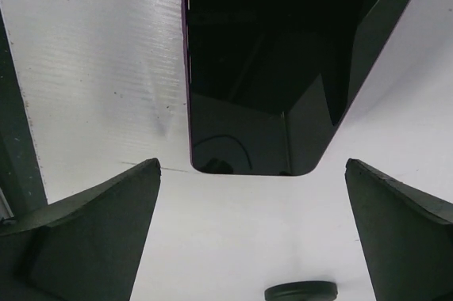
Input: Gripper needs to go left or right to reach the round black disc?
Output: right
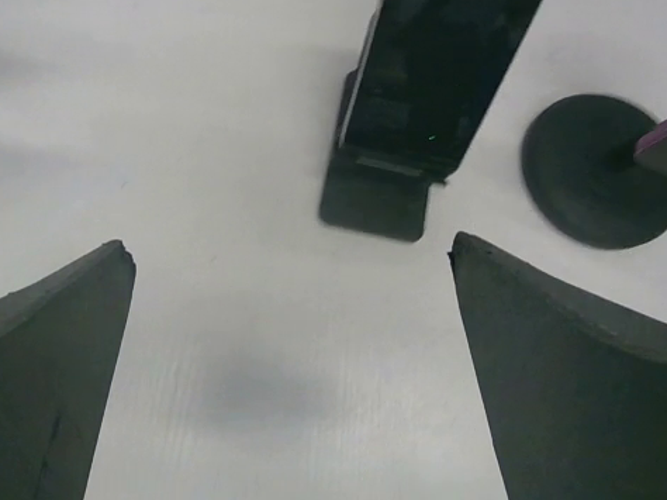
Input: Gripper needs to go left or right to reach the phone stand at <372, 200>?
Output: right
